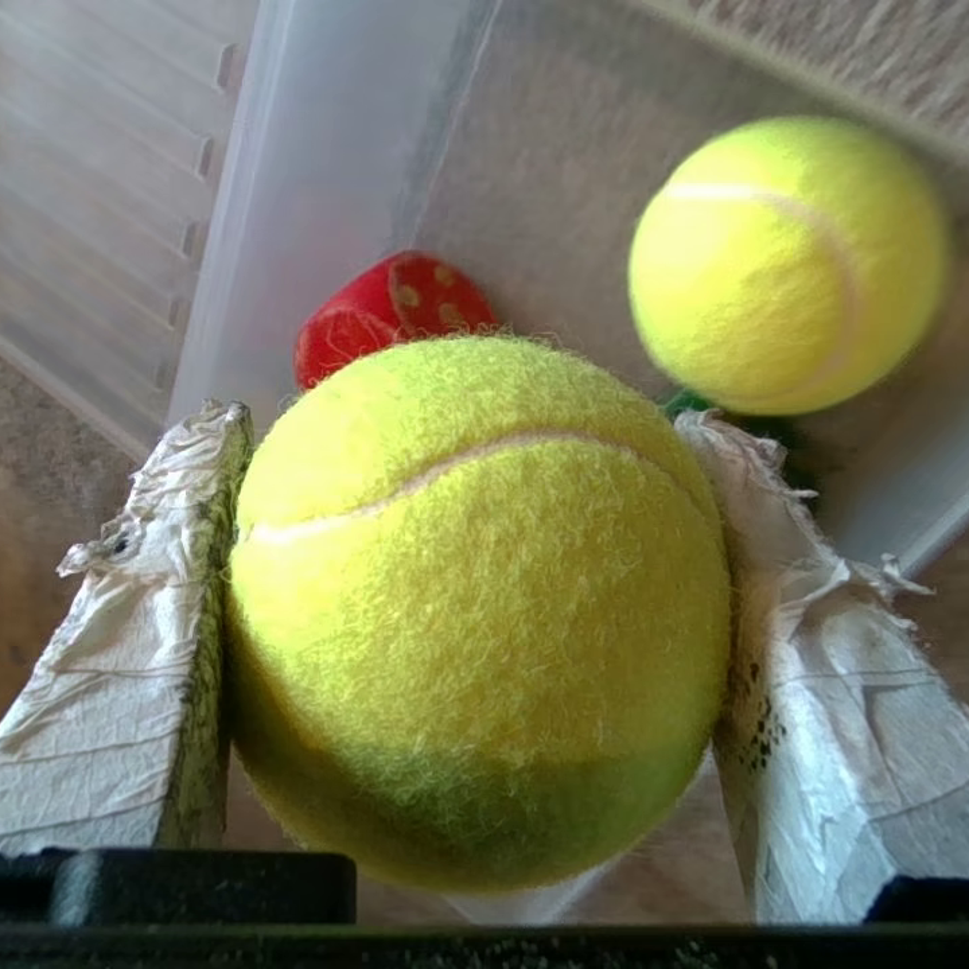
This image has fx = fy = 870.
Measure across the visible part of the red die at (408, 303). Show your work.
Actual span ≈ 6.0 cm
Opposite edges: (298, 339), (474, 283)
Span in the image = sqrt((474 - 298)^2 + (339 - 283)^2) = 185 px
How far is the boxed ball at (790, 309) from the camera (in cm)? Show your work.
Actual span ≈ 6.8 cm
Opposite edges: (790, 117), (790, 416)
Span in the image = 416 - 117 = 299 px
Depth = focal length * actual span / span in the image = 870 * 6.8 / 299 = 19.8 cm
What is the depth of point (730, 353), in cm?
20.1
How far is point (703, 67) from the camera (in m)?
0.23
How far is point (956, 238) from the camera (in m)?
0.22
